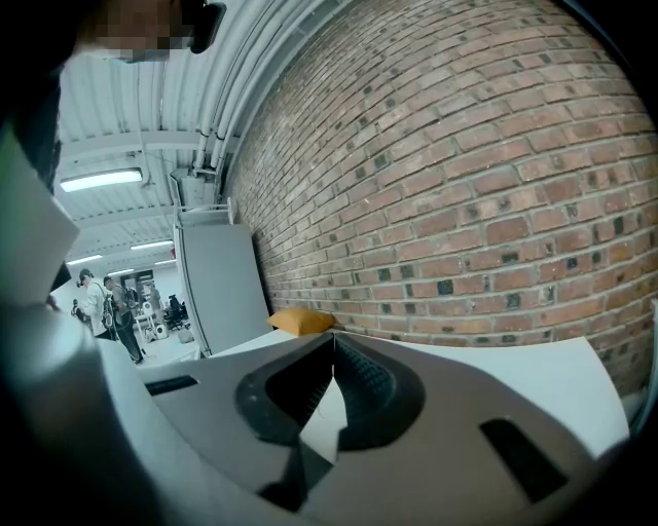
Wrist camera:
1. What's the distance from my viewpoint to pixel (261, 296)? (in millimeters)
1132mm.
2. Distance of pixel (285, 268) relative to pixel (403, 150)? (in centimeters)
85.4cm.
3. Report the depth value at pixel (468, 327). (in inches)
12.8in.
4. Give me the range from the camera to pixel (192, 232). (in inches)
33.0in.
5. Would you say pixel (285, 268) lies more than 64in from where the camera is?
No.
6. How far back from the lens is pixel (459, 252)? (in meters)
0.330m.
